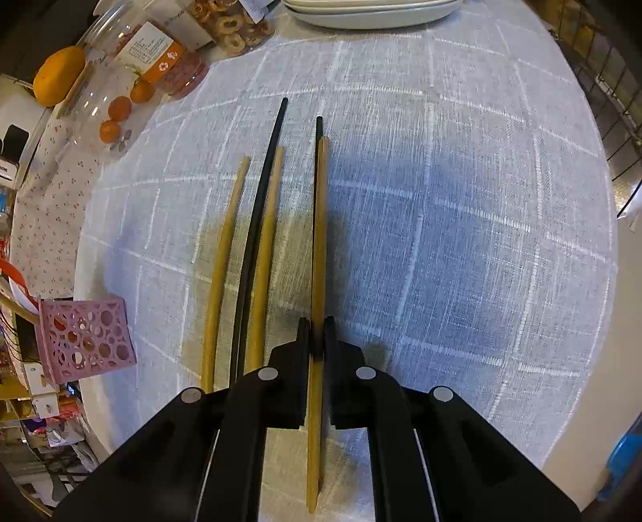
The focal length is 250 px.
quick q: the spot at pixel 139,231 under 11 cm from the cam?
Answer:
No
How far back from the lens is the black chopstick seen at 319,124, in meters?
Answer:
About 0.135 m
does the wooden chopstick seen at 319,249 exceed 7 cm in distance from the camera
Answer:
Yes
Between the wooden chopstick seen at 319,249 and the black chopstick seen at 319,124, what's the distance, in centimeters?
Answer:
About 7.9 cm
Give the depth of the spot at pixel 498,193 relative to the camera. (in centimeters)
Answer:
About 10.0 cm
